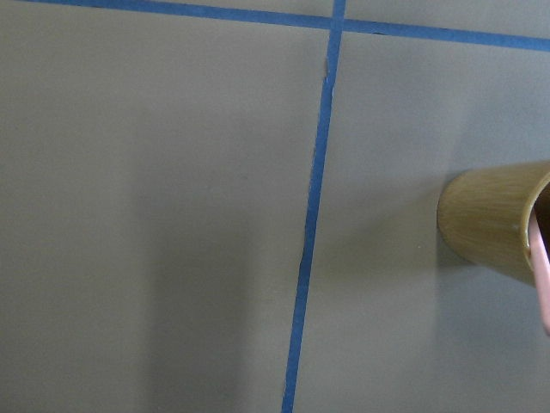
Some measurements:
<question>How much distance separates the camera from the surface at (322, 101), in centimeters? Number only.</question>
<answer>34.2</answer>
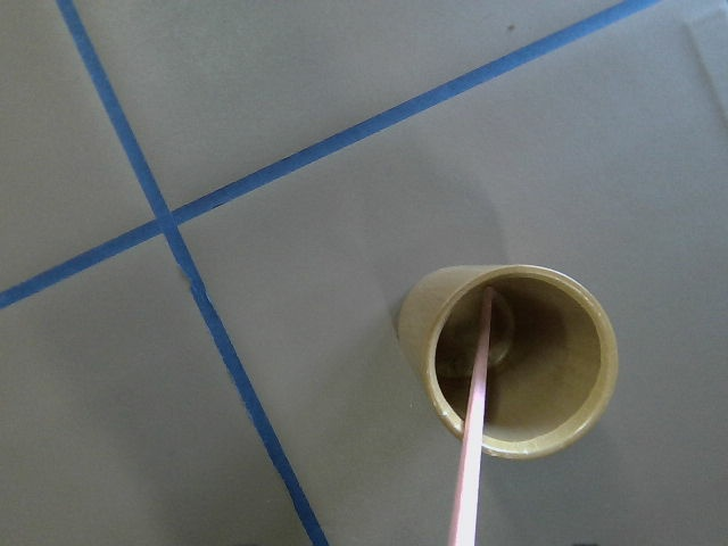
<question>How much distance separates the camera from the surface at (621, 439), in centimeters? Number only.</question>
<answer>35.5</answer>
